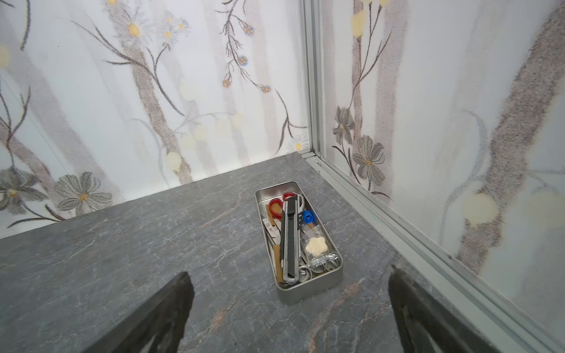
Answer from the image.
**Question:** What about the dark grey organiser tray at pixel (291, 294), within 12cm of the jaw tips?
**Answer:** No

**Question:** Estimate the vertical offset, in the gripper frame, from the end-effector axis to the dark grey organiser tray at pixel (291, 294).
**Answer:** 13.8cm down

